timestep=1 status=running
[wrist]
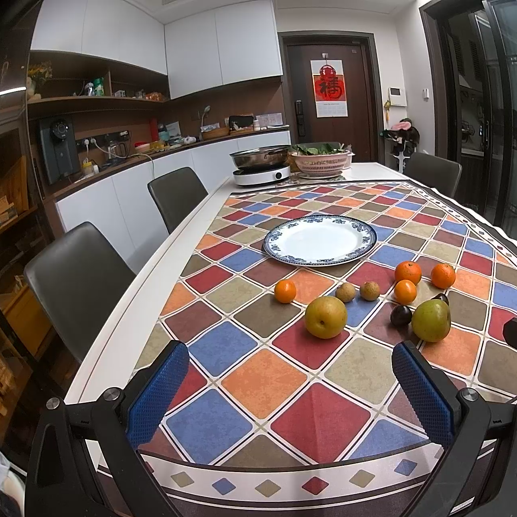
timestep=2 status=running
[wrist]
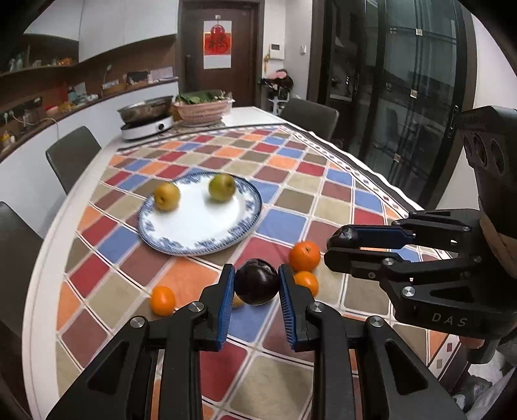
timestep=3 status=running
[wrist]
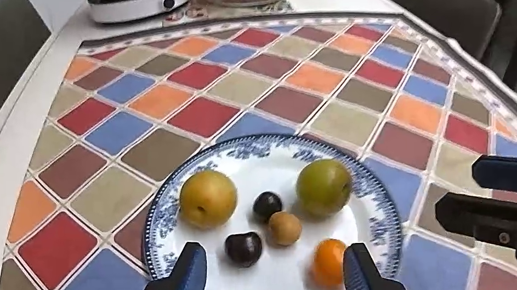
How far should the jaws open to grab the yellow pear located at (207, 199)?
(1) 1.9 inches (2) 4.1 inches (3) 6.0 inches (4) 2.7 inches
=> 1
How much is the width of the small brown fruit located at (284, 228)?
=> 1.1 inches
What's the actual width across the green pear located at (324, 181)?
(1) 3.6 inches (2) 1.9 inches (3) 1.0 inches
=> 2
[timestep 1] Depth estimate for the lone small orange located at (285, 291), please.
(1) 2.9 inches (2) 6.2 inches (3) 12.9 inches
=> 3
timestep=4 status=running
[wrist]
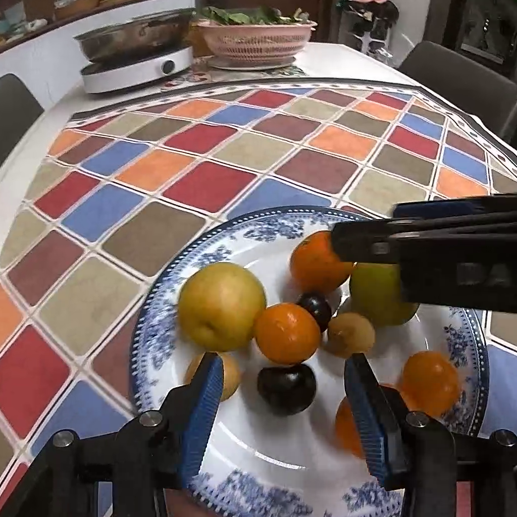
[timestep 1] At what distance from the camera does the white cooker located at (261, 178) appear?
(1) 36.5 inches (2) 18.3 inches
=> 1
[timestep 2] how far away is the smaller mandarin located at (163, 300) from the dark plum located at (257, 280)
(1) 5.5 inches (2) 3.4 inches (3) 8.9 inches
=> 1
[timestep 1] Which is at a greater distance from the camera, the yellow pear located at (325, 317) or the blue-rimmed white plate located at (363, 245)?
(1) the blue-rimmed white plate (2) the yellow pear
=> 1
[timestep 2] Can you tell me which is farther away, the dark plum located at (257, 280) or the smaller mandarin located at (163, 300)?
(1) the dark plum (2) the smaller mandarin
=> 2
